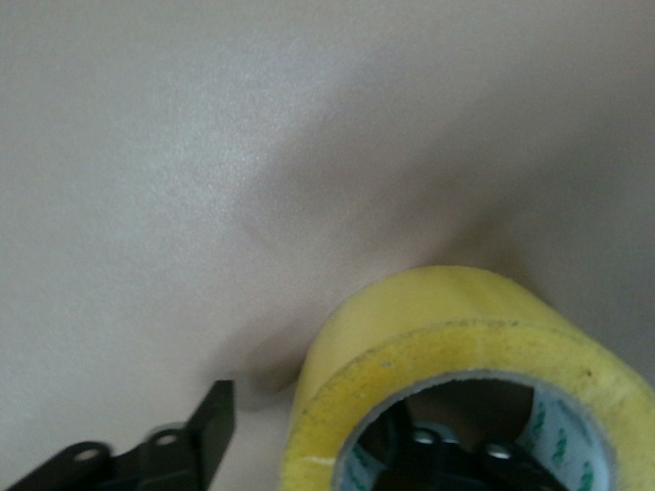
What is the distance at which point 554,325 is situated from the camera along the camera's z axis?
0.101 meters

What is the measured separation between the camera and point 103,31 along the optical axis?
12.5 centimetres

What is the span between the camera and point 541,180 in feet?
0.427

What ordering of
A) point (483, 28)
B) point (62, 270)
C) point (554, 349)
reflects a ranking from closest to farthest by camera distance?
point (554, 349), point (483, 28), point (62, 270)

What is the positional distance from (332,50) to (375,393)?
10.3 cm

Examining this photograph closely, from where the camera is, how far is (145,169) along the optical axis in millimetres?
134

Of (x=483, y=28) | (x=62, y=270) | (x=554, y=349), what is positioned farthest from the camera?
(x=62, y=270)

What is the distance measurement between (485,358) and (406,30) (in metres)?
0.099

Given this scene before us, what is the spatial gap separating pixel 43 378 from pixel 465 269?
6.55 inches

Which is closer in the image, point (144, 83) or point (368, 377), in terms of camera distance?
point (368, 377)

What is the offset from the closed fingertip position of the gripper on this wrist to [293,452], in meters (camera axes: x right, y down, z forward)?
(0.000, -0.006, -0.056)

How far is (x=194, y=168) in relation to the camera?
0.134 metres

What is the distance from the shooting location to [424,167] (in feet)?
0.429

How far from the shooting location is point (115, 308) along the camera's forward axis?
147 millimetres

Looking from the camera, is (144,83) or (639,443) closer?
(639,443)

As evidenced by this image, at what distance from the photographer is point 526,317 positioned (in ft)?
0.330

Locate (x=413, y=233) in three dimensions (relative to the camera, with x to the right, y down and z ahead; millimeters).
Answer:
(28, -6, 136)

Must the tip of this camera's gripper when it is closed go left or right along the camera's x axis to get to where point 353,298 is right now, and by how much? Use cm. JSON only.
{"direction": "right", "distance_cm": 1.8}

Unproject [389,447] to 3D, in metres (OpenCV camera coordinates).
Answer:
(0.020, 0.066, 0.131)

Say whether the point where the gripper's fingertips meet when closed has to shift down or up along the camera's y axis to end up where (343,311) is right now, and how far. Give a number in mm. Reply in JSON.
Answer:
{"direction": "up", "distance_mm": 41}

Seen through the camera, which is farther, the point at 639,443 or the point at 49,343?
the point at 49,343

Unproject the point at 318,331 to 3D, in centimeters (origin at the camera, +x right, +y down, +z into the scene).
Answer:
(-0.4, 3.0, 14.7)

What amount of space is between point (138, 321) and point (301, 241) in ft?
0.226

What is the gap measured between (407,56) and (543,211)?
0.068 m

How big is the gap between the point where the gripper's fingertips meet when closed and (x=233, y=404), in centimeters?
2.9

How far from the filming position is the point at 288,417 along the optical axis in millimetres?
155

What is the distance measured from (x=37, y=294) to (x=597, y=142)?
0.666 ft
